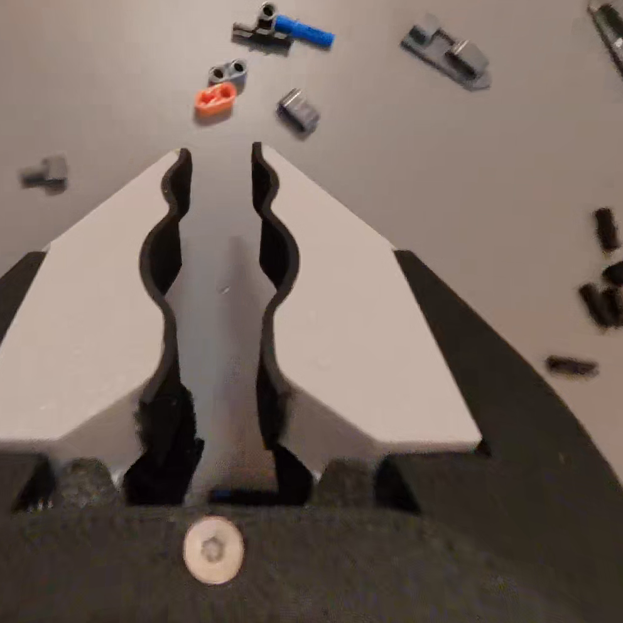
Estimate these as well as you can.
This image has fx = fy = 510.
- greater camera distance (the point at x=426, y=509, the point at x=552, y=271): The point at x=552, y=271
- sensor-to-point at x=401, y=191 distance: 195 mm
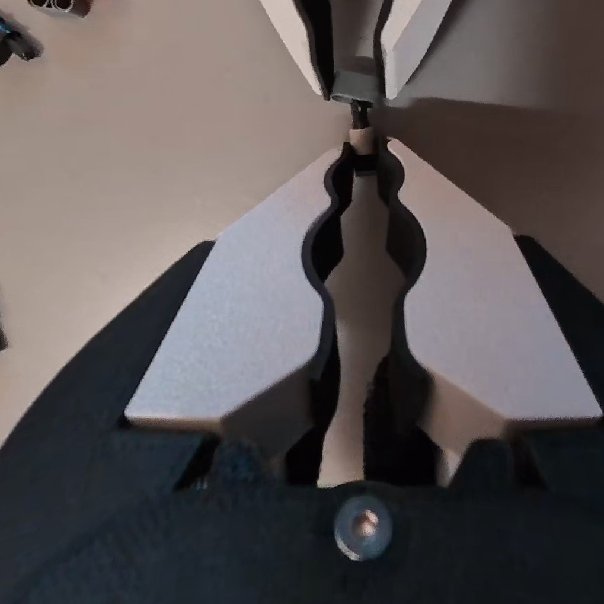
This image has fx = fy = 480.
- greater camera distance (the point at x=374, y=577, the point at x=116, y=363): The point at x=116, y=363
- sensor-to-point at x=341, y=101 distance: 138 mm
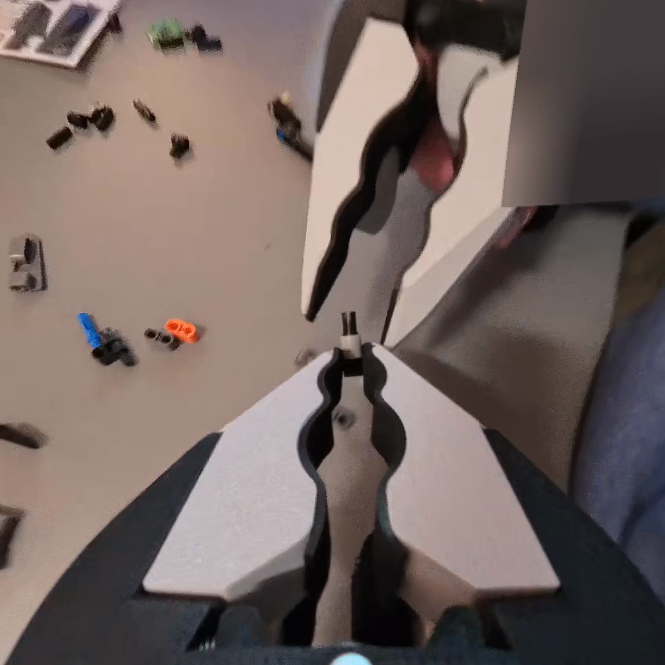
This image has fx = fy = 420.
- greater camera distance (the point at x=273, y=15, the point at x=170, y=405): The point at x=273, y=15
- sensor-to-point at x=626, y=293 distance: 402 mm
